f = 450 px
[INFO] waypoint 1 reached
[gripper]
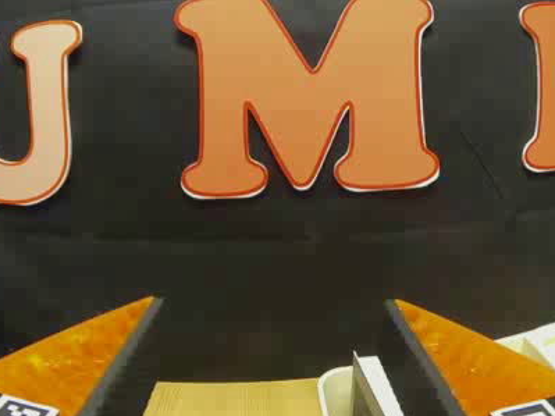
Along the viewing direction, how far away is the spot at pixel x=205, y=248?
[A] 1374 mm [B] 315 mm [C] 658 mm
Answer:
[C]
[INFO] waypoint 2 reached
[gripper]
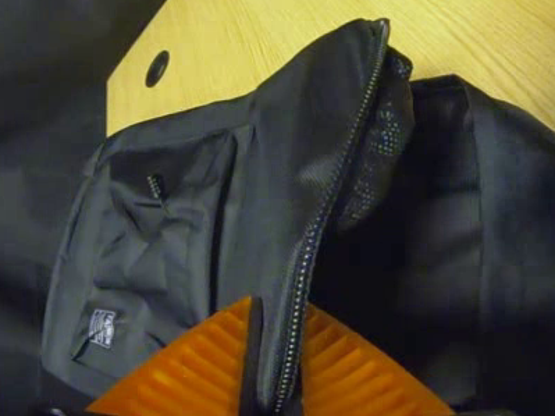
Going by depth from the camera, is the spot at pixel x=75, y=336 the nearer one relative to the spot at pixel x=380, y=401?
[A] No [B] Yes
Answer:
[A]
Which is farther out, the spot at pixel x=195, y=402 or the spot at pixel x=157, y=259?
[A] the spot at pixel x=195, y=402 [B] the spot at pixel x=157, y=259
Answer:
[B]
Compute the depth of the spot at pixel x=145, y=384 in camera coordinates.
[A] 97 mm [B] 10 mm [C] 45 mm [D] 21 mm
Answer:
[A]
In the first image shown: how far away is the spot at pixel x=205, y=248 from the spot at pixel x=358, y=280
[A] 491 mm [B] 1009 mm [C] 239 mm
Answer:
[C]
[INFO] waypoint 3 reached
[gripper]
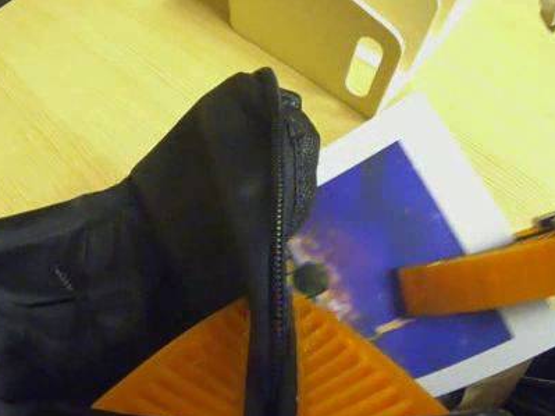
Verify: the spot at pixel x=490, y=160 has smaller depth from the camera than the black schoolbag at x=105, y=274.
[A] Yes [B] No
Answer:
[B]
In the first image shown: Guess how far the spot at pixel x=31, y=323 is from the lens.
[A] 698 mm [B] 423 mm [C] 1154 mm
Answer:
[A]
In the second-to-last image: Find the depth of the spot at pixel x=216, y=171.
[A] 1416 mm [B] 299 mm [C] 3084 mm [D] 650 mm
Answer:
[B]
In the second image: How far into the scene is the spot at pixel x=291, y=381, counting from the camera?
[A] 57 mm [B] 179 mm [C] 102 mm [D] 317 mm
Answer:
[C]
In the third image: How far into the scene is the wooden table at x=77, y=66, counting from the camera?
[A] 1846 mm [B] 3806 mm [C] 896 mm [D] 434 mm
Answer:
[D]
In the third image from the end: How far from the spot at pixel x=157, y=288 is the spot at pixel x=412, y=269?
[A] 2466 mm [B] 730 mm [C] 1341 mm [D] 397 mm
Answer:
[D]
